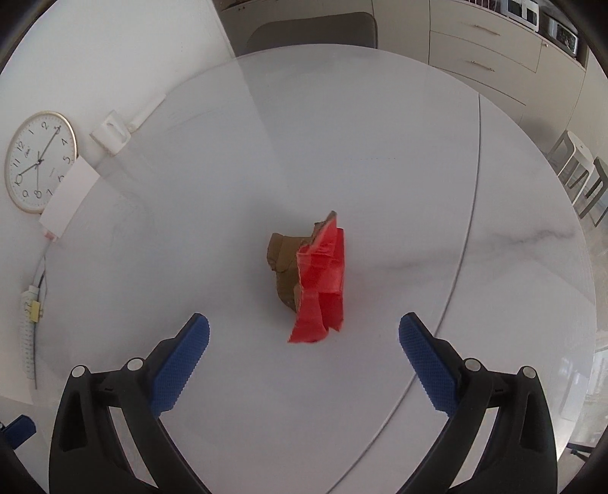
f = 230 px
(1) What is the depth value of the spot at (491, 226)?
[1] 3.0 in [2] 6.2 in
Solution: 2
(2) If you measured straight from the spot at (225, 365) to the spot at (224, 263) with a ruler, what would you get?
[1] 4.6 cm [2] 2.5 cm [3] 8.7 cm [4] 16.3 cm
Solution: 3
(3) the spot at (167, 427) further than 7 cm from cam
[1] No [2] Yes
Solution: 2
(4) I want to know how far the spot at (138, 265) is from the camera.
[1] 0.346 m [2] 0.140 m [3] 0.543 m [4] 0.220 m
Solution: 4
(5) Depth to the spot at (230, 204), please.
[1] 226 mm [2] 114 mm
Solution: 1
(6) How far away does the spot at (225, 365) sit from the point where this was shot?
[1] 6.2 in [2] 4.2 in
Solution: 1
